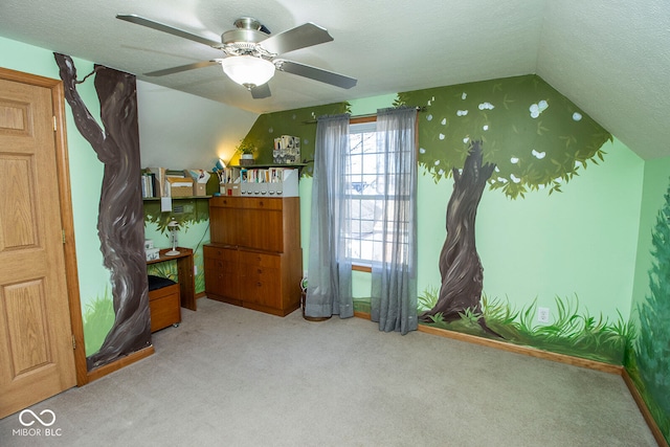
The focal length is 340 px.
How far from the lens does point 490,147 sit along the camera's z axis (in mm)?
2840

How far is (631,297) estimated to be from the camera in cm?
249

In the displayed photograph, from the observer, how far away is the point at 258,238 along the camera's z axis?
3.77 m

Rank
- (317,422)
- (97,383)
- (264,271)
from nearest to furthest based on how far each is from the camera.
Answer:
(317,422), (97,383), (264,271)

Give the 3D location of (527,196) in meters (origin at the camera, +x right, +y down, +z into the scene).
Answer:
(1.57, -0.22, 2.75)

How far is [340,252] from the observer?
11.7 ft

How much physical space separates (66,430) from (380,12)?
2.89 metres

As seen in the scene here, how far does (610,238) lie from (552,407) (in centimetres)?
131

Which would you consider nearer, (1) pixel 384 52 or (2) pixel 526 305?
(1) pixel 384 52

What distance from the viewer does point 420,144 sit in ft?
10.3

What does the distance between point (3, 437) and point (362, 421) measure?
2042 millimetres

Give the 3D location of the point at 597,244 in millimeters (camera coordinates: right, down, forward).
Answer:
(1990, 159, 2559)

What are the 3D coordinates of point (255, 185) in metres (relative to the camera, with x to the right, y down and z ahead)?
(-0.88, -0.42, 3.74)

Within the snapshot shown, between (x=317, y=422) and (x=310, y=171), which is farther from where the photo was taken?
(x=310, y=171)

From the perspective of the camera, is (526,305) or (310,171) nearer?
(526,305)

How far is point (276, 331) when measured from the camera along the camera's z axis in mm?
3271

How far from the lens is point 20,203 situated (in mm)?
2104

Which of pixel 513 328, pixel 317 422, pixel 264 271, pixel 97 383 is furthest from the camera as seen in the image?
pixel 264 271

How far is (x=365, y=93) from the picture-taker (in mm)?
3215

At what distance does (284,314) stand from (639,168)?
10.8 ft

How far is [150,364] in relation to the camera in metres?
2.67

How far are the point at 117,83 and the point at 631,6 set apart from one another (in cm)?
300

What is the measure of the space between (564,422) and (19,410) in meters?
3.37
